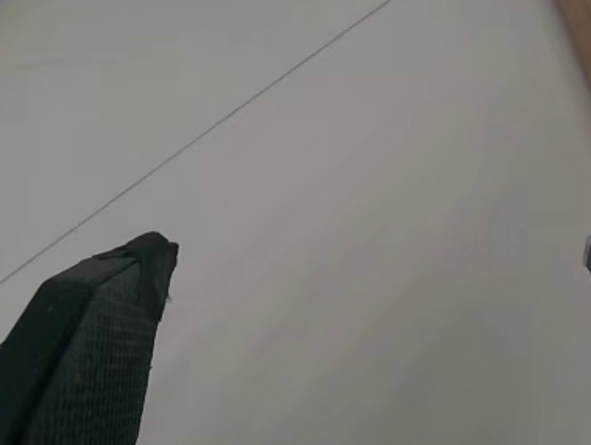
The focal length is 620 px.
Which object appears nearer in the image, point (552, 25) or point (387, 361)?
point (387, 361)

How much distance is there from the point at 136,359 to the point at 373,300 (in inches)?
5.48

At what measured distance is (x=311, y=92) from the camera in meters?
0.279

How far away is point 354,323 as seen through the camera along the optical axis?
21.3cm

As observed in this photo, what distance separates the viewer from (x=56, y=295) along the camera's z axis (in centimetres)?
7.5

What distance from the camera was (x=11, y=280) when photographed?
245 mm

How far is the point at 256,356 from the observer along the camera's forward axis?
209 millimetres

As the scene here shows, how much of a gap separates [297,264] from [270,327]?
2.7 centimetres

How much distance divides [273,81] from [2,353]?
9.19 inches

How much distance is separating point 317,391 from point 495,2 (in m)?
0.217

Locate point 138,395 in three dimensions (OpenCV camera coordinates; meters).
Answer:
(-0.022, 0.025, 0.089)

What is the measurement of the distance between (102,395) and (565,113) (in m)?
0.241

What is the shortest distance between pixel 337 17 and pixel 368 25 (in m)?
0.017

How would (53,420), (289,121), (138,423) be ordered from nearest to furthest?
(53,420), (138,423), (289,121)

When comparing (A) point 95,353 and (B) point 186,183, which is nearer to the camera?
(A) point 95,353

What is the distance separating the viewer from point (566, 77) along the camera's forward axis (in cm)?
27.0

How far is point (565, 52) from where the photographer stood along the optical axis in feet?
0.914

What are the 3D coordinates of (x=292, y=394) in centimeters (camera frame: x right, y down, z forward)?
(-0.1, 5.5, 19.9)

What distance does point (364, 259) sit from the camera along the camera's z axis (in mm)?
228

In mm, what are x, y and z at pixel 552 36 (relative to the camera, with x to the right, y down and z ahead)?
(123, -89, 285)

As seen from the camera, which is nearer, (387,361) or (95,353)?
(95,353)

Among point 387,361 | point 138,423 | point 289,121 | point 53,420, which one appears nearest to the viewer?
point 53,420

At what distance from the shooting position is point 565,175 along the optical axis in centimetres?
24.1
